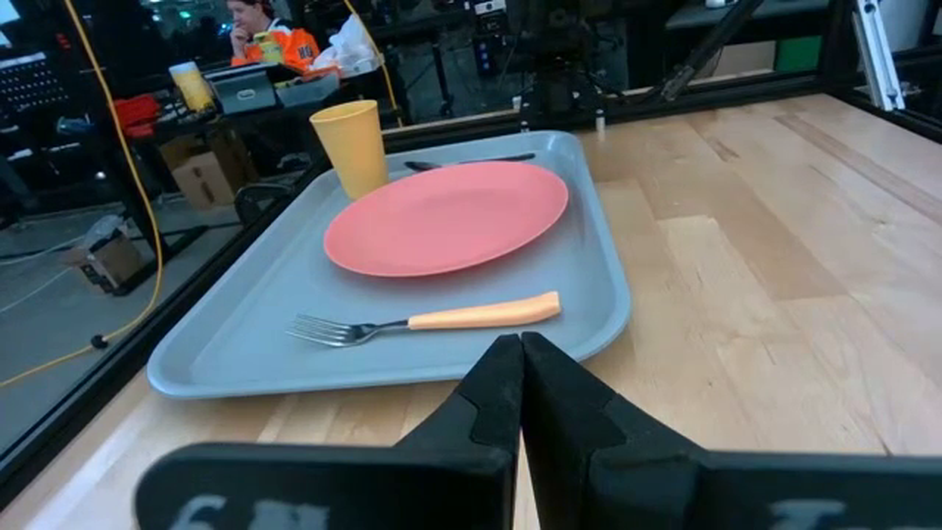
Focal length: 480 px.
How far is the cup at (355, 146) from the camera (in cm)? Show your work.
Physical size ≈ 6.8 cm
Edges: (329, 159), (381, 134)
Size in the image = sqrt((381 - 329)^2 + (159 - 134)^2) = 58 px
Distance = focal length * physical size / size in the image = 480 * 6.8 / 58 = 56.3 cm
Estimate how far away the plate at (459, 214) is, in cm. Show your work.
Physical size ≈ 23.6 cm
Edges: (324, 244), (567, 195)
Size in the image = sqrt((567 - 324)^2 + (244 - 195)^2) = 248 px
Distance = focal length * physical size / size in the image = 480 * 23.6 / 248 = 45.7 cm
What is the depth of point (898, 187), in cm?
39.9
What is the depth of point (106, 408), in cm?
34.5
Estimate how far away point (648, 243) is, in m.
0.40
